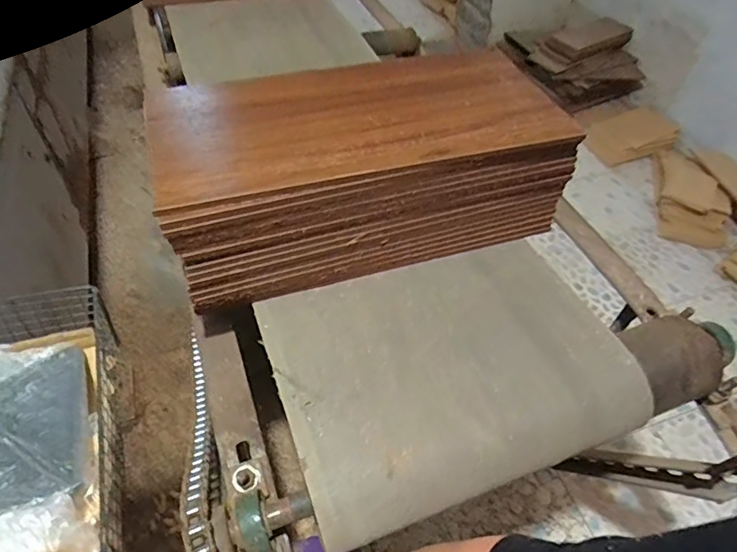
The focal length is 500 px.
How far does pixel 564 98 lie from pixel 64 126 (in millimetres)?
2236

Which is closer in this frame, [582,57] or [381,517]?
[381,517]

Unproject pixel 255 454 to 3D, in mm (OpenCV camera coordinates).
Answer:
(-130, 207, 581)

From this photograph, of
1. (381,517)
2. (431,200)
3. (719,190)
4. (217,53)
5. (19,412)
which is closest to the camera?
(19,412)

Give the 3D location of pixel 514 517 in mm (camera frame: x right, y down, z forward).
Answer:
(334, 552, 1148)

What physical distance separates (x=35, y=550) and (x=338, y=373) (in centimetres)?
31.0

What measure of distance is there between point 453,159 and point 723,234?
187.8 centimetres

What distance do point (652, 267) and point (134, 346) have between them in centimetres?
175.2

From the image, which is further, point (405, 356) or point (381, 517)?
point (405, 356)

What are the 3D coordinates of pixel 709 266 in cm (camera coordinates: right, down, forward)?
(124.0, -3.3, 182.9)

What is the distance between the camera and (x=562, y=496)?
118.7cm

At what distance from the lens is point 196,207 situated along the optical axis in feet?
1.65

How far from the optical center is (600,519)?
3.821ft

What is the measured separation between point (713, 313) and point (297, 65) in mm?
1513

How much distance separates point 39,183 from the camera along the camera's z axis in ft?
3.79

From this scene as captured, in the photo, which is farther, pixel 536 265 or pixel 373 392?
pixel 536 265

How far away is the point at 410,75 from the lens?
721mm

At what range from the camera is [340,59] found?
1.15m

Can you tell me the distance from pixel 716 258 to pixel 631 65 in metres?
1.05

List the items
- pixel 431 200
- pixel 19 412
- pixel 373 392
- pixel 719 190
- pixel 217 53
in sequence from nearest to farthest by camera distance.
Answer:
pixel 19 412 < pixel 373 392 < pixel 431 200 < pixel 217 53 < pixel 719 190

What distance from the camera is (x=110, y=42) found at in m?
2.45

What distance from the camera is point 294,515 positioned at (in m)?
0.51

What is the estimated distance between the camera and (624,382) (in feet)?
1.89
